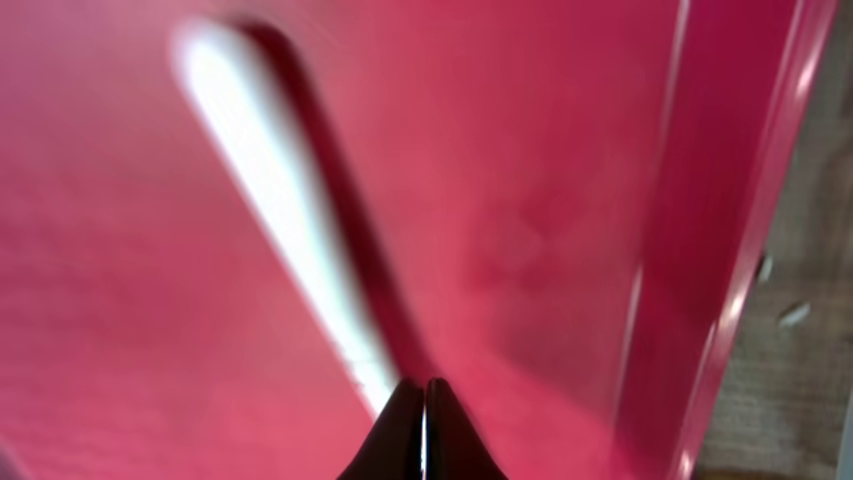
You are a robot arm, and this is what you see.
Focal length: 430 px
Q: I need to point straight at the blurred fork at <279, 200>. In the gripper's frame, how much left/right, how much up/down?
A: Left: 1.5 inches and up: 1.3 inches.
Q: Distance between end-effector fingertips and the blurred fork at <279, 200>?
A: 2.4 inches.
